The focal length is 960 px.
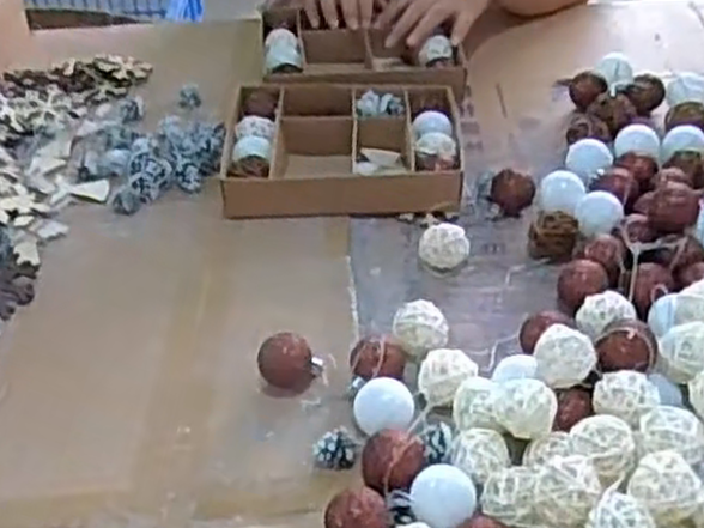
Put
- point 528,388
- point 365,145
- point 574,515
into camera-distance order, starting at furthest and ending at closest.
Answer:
point 365,145 > point 528,388 > point 574,515

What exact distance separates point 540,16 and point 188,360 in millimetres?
621

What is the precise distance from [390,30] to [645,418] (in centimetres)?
56.1

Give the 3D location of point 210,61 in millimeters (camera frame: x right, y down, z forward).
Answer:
(-152, -217, 1023)

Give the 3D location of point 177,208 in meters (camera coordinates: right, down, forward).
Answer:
(-0.153, -0.048, 0.838)

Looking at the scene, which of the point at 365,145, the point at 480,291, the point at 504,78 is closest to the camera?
the point at 480,291

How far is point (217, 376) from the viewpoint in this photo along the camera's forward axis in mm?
679

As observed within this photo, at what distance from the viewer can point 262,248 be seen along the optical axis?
793mm

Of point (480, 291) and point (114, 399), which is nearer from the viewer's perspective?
point (114, 399)

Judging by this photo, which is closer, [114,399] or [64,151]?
[114,399]

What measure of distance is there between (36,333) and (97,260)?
0.295 feet

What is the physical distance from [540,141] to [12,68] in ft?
1.868

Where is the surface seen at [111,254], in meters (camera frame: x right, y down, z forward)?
(-0.200, -0.008, 0.795)

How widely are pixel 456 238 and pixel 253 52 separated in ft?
1.260

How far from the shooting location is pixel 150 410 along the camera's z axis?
0.658 m

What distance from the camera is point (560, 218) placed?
0.755m

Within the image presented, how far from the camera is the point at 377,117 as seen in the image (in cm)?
88.5

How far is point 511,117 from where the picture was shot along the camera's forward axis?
0.937m

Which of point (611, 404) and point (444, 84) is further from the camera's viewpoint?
point (444, 84)

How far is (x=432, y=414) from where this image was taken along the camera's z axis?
609 millimetres

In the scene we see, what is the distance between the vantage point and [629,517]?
509 mm

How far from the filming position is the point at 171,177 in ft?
2.818

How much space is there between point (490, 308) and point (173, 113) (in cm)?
40.5
